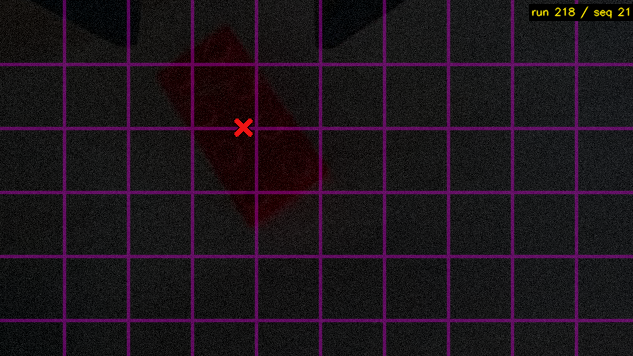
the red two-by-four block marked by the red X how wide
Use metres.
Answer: 0.031 metres
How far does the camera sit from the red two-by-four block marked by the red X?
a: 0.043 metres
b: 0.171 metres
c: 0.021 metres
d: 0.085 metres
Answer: b
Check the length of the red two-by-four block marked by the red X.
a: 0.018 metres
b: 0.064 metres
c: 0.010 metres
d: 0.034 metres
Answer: b
